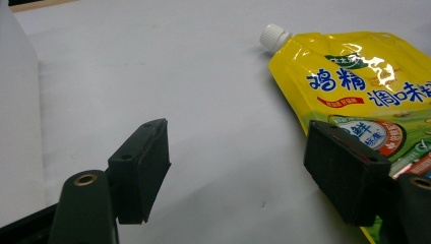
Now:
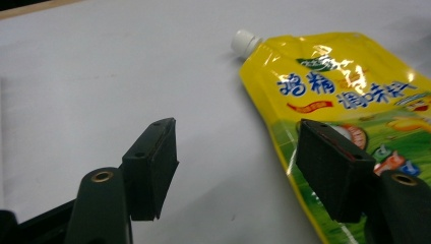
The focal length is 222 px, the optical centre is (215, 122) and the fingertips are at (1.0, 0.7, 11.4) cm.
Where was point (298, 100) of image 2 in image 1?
[328, 94]
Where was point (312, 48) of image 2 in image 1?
[341, 45]
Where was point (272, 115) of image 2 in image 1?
[303, 107]
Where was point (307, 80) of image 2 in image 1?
[337, 76]
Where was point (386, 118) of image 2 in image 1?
[423, 116]
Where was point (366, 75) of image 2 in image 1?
[398, 74]
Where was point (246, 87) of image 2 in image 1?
[275, 80]
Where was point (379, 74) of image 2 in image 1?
[412, 74]
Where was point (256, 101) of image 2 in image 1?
[286, 93]
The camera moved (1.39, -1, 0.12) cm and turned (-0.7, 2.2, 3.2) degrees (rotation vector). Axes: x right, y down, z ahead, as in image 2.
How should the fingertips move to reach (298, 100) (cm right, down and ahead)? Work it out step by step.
Same point in image 1: (328, 94)
Lens distortion: small
Without the rotation = (328, 94) rotated by (0.7, -2.2, -3.2) degrees = (316, 86)
Shift in x = 316 - 298 = 18 px
Pixels from centre = 316 - 215 = 101 px
Depth = (focal length * move right - pixels from centre * move ahead) / shift = (222 * 1.39 - 101 * 0.12) / 18 = (308.58 - 12.12) / 18 = 296.46 / 18 = 16.5 cm
Right of the camera = (x - centre x) * depth / focal length = (298 - 215) * 16.5 / 222 = 6.2 cm
Down from the camera = (y - centre y) * depth / focal length = (100 - 122) * 16.5 / 222 = -1.6 cm
From the fingertips = (right, down, depth) - fingertips = (6.2, -1.6, 16.5) - (1.0, 0.7, 11.4) = (5.2, -2.3, 5.1) cm
Between the fingers? no
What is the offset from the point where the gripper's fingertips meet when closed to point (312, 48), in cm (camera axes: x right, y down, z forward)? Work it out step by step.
Same point in image 1: (341, 45)
Lens distortion: small
Without the rotation = (341, 45) rotated by (0.7, -2.2, -3.2) degrees = (326, 37)
Shift in x = 326 - 312 = 14 px
Pixels from centre = 326 - 215 = 111 px
Depth = (focal length * move right - pixels from centre * move ahead) / shift = (222 * 1.39 - 111 * 0.12) / 14 = (308.58 - 13.32) / 14 = 295.26 / 14 = 21.1 cm
Right of the camera = (x - centre x) * depth / focal length = (312 - 215) * 21.1 / 222 = 9.2 cm
Down from the camera = (y - centre y) * depth / focal length = (48 - 122) * 21.1 / 222 = -7.0 cm
From the fingertips = (right, down, depth) - fingertips = (9.2, -7.0, 21.1) - (1.0, 0.7, 11.4) = (8.2, -7.7, 9.7) cm
Between the fingers? no
